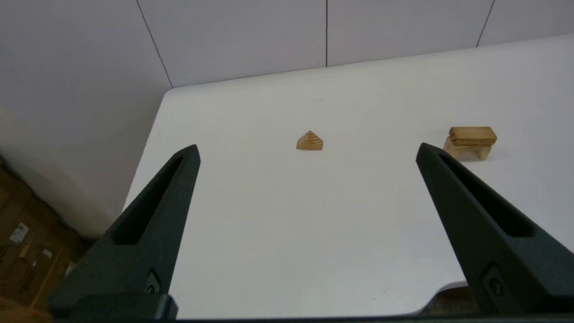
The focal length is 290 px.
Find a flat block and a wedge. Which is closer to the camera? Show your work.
Flat block: pixel (473, 135), depth ≈ 45.4 cm
Wedge: pixel (310, 141), depth ≈ 52.4 cm
Comparison: 45.4 < 52.4
Closer: flat block
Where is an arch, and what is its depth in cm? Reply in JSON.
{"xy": [467, 153], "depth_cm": 49.1}
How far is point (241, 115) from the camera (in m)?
0.62
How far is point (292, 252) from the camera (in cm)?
39.0
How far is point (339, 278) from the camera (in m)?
0.36
